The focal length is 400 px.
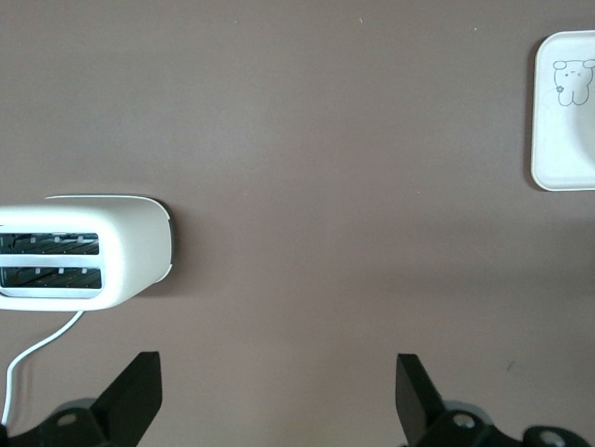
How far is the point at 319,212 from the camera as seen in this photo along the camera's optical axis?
61.1 centimetres

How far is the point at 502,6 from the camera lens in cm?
55.9

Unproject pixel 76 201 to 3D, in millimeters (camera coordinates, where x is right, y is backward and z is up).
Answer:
(-298, -540, 29)

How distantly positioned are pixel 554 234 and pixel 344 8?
0.46 metres

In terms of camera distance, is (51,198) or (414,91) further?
(51,198)

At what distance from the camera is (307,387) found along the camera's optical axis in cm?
64.8

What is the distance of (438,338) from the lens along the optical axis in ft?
2.05

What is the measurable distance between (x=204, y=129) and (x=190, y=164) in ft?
0.19

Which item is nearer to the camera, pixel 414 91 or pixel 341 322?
pixel 414 91

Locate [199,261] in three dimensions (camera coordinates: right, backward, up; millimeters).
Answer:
(-154, -632, -60)

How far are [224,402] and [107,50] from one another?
0.58 metres

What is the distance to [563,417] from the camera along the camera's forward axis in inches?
24.77

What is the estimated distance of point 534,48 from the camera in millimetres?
563

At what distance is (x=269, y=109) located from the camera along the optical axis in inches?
23.46

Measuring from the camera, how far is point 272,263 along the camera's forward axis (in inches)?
24.64

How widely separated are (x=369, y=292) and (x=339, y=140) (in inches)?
9.35

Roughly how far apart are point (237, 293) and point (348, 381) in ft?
0.75

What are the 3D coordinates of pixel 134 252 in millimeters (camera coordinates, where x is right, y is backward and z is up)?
(-202, -498, -36)

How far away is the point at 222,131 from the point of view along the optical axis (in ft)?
1.98

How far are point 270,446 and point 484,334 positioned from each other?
0.40 metres
